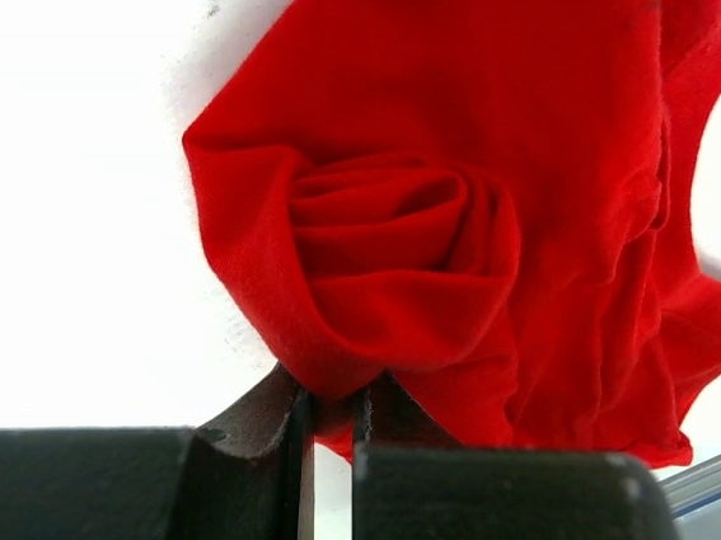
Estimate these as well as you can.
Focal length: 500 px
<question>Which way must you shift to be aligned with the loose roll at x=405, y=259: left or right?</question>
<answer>The loose roll at x=405, y=259? right.</answer>
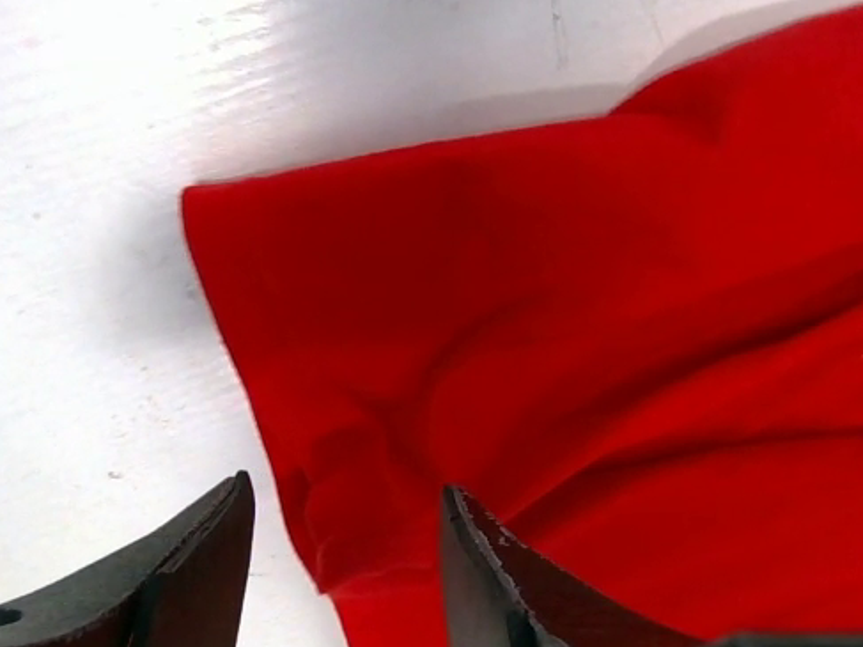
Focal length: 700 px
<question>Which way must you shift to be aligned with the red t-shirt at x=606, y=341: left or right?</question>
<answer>The red t-shirt at x=606, y=341? right.</answer>
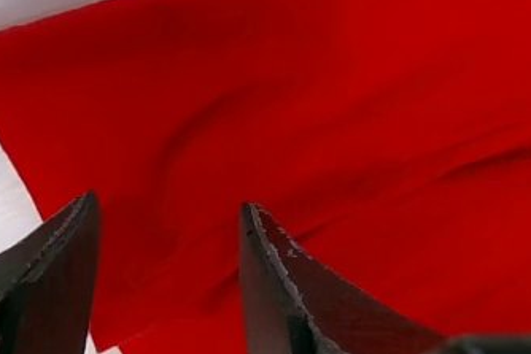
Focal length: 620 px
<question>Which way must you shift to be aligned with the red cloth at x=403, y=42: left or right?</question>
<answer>The red cloth at x=403, y=42? right.</answer>
